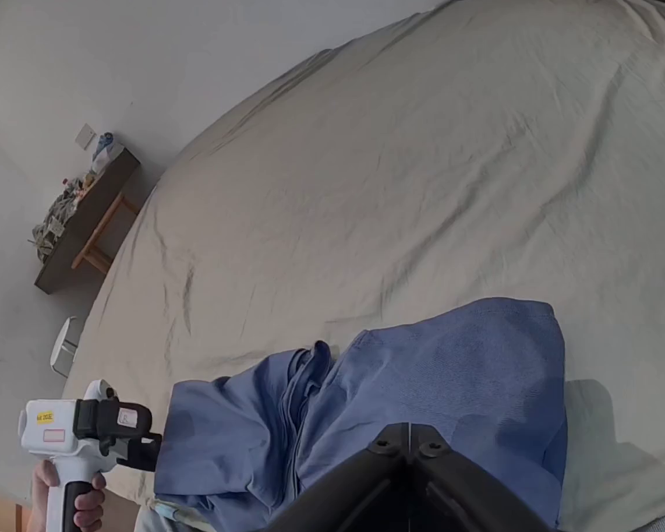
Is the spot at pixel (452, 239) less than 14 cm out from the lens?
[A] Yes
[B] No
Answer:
B
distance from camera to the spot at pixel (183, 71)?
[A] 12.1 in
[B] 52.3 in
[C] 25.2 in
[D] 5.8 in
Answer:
B
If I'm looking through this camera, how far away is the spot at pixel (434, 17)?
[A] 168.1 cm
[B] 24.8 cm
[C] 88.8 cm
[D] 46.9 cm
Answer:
C
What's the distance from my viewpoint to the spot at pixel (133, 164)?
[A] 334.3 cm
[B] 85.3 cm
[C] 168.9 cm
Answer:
C
